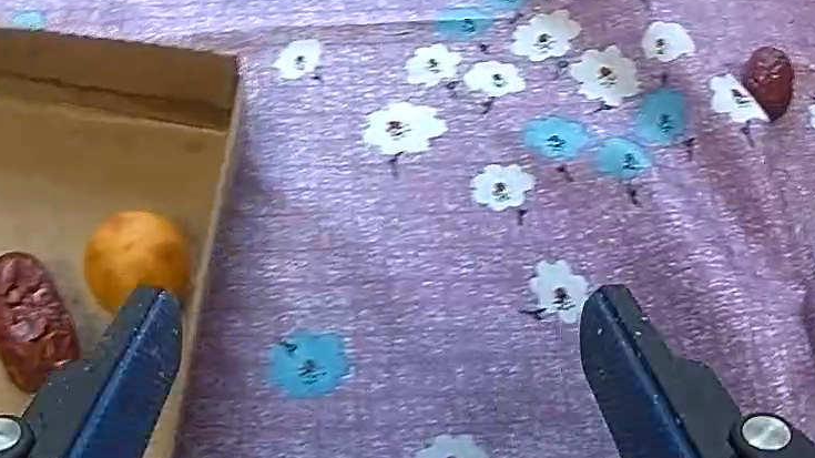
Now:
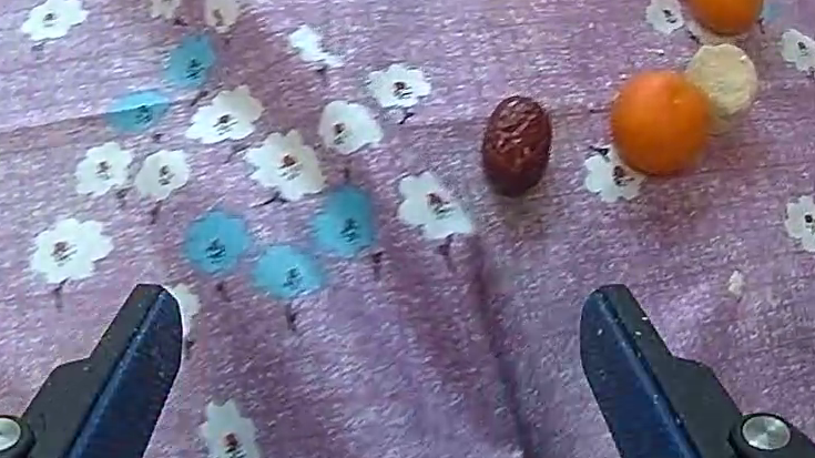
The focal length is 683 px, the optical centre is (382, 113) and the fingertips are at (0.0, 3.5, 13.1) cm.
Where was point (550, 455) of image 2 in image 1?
out of view
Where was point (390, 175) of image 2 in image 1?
[702, 76]
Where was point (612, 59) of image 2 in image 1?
out of view
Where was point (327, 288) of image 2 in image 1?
[655, 167]
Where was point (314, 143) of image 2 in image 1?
[634, 55]
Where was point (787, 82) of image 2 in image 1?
out of view
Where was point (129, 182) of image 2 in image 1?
[458, 77]
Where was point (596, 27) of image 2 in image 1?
[809, 10]
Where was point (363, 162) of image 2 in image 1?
[679, 67]
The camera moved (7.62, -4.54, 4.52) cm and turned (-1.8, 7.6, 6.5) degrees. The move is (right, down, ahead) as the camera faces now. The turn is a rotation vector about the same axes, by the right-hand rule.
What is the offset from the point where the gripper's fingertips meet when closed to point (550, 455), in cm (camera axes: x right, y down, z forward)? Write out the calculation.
Same point in image 1: out of view, so can't triangulate
Depth by eye ≈ 16.0 cm
Right of the camera ≈ 4.4 cm
Down from the camera ≈ 9.0 cm
From the fingertips = (right, down, depth) - fingertips = (4.4, 9.0, 16.0) - (0.0, 3.5, 13.1) = (4.4, 5.5, 2.9) cm
Between the fingers? no
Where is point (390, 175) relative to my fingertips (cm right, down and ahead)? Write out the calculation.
Same point in image 1: (702, 76)
Lens distortion: too large to triangulate
Depth by eye ≈ 20.8 cm
Right of the camera = (x - centre x) * depth / focal length = (390 - 382) * 20.8 / 683 = 0.2 cm
Down from the camera = (y - centre y) * depth / focal length = (175 - 113) * 20.8 / 683 = 1.9 cm
From the fingertips = (right, down, depth) - fingertips = (0.2, 1.9, 20.8) - (0.0, 3.5, 13.1) = (0.2, -1.6, 7.7) cm
Between the fingers? no
